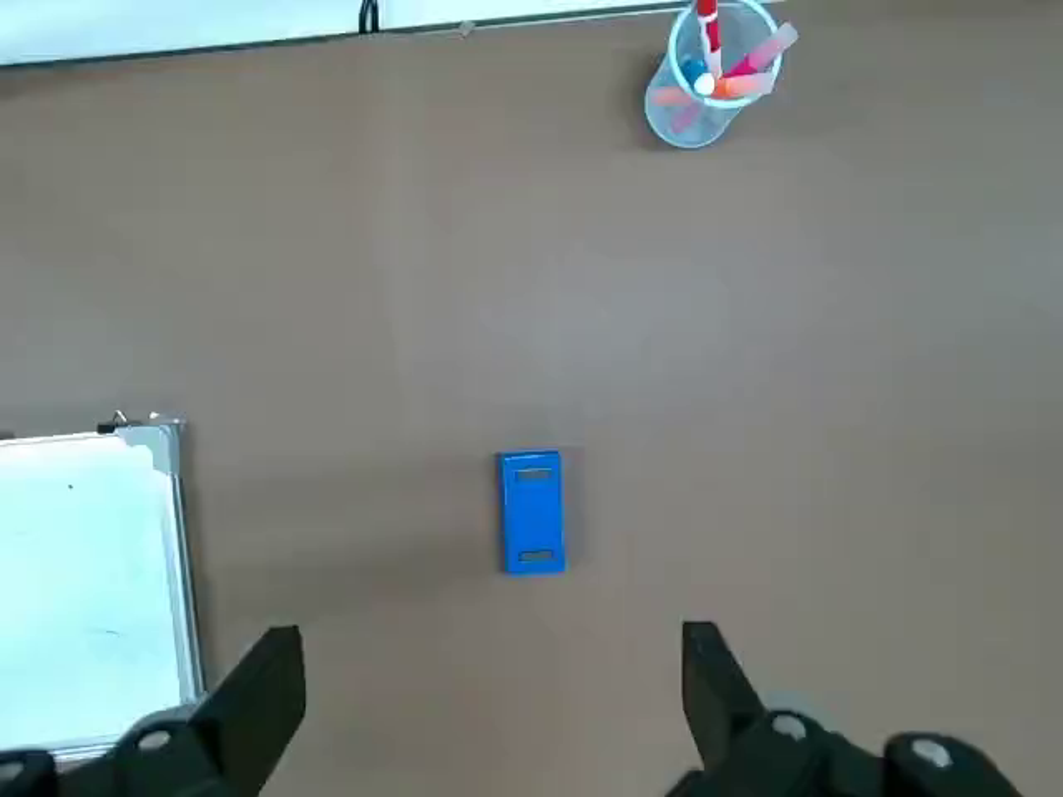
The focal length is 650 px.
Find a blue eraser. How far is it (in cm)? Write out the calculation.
Pixel: (529, 474)
Edges: (529, 453), (535, 574)
Size in pixels = √((535 - 529)² + (574 - 453)²) = 121 px
True size ≈ 10.9 cm
Depth = focal length · true size / size in pixels = 650 · 10.9 / 121 = 58.6 cm
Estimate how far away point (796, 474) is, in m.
0.603
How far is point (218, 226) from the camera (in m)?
0.583
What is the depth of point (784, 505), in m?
0.604
